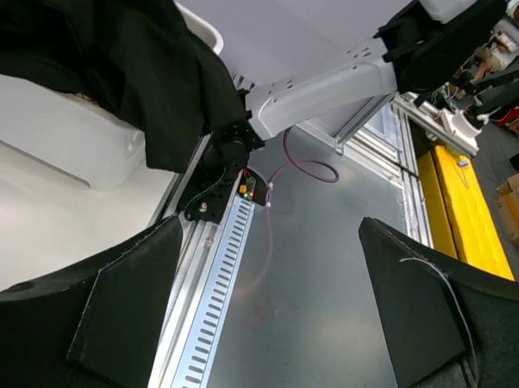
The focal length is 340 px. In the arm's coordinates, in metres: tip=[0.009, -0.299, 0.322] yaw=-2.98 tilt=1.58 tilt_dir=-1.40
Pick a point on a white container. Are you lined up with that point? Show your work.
White container: pixel (56, 127)
Going straight down, the gripper lands at: (124, 368)
Gap right in the image ≈ -0.150 m
Gap up in the image ≈ 0.192 m
Image right, in the arm's axes = (cos(yaw), sin(yaw)) = (cos(-2.98), sin(-2.98)) = (-0.987, -0.161)
Image up, in the arm's axes = (-sin(yaw), cos(yaw)) = (0.161, -0.987)
Move = gap right × image right + gap up × image up = -0.150 × (-0.987, -0.161) + 0.192 × (0.161, -0.987) = (0.179, -0.165) m
Target = tip + move = (0.009, -0.299) + (0.179, -0.165) = (0.188, -0.464) m
Distance to move = √(0.179² + (-0.165)²) = 0.243 m
Lined up (within 0.02 m)? 0.243 ≥ 0.02, so no
